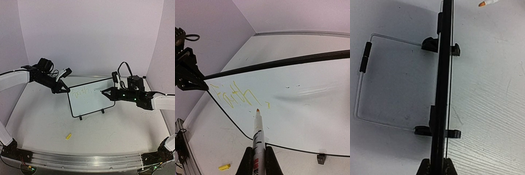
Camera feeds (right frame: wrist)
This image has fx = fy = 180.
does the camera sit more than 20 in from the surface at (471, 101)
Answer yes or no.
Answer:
no
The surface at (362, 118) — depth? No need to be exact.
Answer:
11 in
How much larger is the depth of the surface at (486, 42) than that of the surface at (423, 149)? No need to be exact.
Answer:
4 in
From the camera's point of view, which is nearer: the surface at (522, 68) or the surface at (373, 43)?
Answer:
the surface at (373, 43)
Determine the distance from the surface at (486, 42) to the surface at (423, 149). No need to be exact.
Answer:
10 in
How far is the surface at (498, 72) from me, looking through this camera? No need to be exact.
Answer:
14 in
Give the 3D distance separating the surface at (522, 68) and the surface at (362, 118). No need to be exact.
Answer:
14 in
